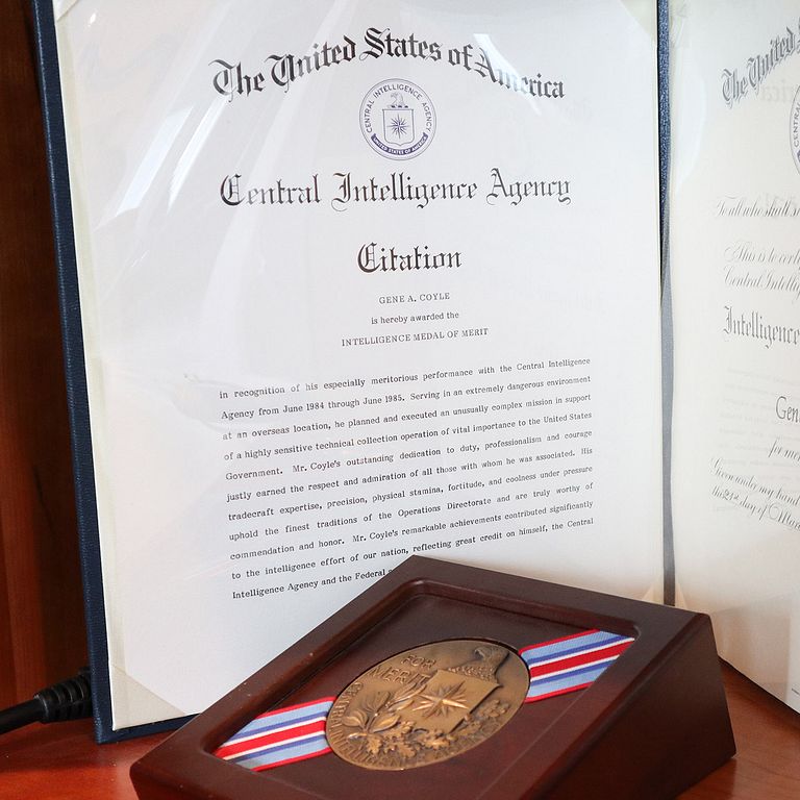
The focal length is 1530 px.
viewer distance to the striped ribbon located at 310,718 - 53.9 cm
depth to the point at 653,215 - 65.2 cm
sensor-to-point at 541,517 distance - 65.1 cm
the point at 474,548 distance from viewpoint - 64.3 cm
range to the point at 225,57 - 57.9 cm
